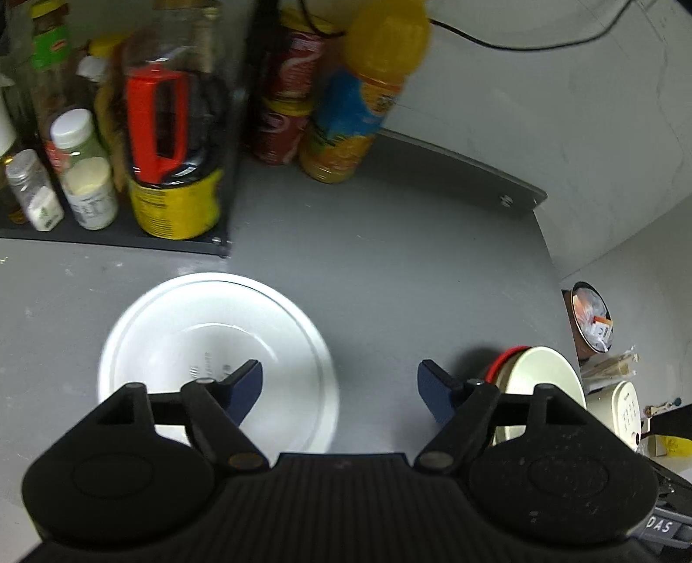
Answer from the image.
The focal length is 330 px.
Checking: how far is the surface at (457,298) from my camera right now? Looks like 40.3 centimeters.
How far into the scene is the surface at (286,135), counting from the camera? Somewhere near 34.4 centimeters.
If you measured from the camera, how much farther would the surface at (455,313) be than the surface at (323,410)? Estimated 14.2 centimeters.
Which is nearer to the camera, would you say: the surface at (566,170) or the surface at (599,342)? I'd say the surface at (566,170).
From the camera, how far is the surface at (268,307)? Approximately 27.5 centimeters.
